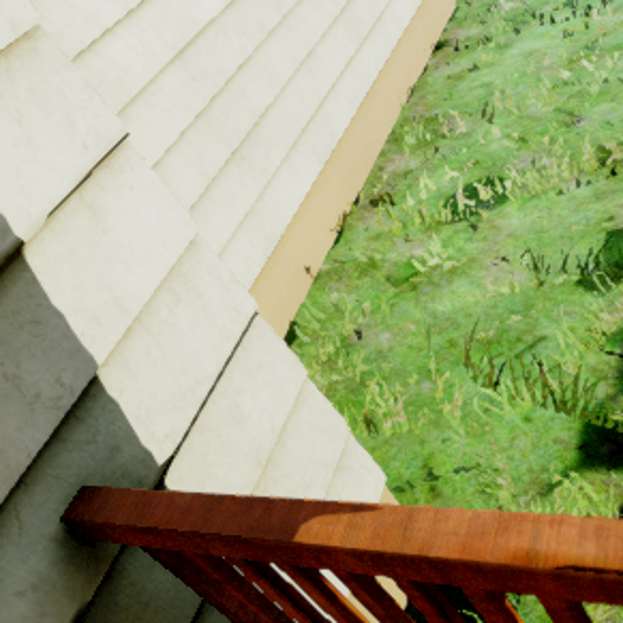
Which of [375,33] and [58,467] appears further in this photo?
[375,33]

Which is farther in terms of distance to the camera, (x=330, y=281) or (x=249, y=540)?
(x=330, y=281)

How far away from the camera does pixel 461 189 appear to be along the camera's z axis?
356 centimetres

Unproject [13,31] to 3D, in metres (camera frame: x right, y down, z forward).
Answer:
(-0.51, -0.49, 1.23)

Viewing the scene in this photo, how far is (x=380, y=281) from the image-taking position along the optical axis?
3.49 meters

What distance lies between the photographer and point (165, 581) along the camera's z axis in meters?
1.39

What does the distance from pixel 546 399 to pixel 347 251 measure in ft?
5.65

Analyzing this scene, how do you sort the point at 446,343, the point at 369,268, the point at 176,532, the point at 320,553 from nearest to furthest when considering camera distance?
the point at 320,553 < the point at 176,532 < the point at 446,343 < the point at 369,268

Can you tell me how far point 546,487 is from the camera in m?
2.19

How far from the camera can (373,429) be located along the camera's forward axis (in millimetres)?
2772

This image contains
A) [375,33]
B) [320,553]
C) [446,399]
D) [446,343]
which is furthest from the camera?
[375,33]

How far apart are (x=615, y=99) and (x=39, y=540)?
3570 mm

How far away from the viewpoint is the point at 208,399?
60.7 inches

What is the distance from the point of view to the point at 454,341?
2.90m

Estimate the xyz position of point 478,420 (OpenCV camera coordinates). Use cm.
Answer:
(63, 41, 253)

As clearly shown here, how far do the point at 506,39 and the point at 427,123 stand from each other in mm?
1037

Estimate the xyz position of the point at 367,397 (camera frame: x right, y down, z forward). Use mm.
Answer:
(231, 337, 2719)

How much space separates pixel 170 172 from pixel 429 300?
4.25 ft

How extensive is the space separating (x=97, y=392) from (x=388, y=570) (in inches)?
27.0

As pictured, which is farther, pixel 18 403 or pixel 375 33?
pixel 375 33

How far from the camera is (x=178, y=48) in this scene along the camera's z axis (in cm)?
310

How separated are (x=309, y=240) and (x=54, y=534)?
275 centimetres

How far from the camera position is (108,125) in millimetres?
1375
